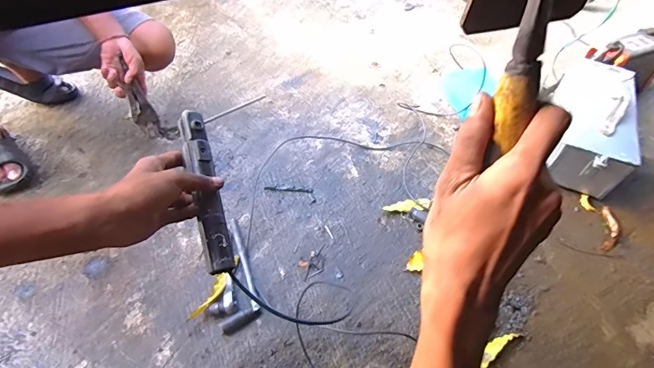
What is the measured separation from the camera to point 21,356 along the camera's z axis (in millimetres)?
680

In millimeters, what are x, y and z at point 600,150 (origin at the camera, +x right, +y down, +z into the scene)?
(589, -72, 883)

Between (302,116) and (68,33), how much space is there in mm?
580

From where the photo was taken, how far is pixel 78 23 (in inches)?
35.59

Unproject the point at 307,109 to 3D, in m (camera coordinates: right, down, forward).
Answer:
(-0.057, -0.212, 1.158)

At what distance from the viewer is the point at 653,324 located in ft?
2.62

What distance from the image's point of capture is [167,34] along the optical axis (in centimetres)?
104.2

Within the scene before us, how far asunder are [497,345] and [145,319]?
64.7 cm

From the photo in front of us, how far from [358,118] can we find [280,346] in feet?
2.13

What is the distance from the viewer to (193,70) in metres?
1.31

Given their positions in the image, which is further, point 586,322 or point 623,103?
point 623,103

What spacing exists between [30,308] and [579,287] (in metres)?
1.08

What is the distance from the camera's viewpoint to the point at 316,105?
1.17m

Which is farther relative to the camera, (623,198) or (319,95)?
(319,95)

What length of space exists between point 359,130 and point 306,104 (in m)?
0.19

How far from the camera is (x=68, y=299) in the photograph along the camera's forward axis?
0.75 m

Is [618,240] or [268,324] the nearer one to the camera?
[268,324]

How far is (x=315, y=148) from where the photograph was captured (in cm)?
104.5

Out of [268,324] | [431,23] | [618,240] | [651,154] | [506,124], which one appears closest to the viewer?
[506,124]

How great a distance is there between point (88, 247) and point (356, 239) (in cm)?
61.0

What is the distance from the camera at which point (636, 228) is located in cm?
93.8

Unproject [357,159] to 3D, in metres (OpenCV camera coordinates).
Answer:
(0.077, -0.063, 1.034)

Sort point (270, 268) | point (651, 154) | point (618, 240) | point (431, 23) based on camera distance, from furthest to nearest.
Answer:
1. point (431, 23)
2. point (651, 154)
3. point (618, 240)
4. point (270, 268)
